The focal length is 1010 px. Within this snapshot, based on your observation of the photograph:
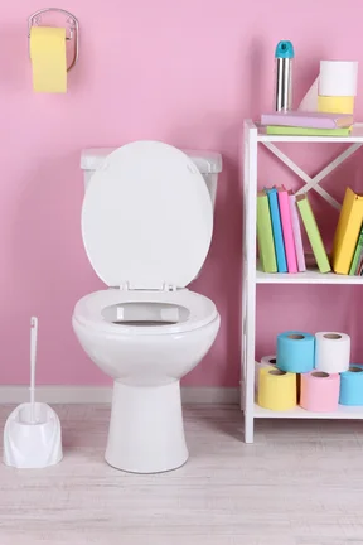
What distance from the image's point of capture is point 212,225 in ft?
9.74

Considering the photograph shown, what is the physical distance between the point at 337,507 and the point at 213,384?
83 centimetres

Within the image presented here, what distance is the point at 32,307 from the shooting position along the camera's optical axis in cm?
326

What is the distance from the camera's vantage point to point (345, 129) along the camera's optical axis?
9.28 ft

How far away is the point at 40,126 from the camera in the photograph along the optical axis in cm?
313

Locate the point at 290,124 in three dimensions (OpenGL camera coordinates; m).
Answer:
(0.31, 0.42, -2.84)

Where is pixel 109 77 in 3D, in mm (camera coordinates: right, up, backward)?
(-221, 593, -3090)

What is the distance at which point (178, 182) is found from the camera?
9.57 ft

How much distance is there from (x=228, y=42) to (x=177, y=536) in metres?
1.48

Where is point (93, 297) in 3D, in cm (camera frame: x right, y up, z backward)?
(-25, -7, -289)

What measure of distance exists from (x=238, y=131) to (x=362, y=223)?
502mm

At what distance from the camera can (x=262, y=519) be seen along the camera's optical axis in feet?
8.29

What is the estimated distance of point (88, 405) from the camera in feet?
10.9

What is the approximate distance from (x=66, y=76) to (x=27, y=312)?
2.52ft

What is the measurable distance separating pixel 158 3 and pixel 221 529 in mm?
1551

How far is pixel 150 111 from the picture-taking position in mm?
3118

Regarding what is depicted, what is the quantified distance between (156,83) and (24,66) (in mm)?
406

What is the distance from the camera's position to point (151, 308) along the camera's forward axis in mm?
2923
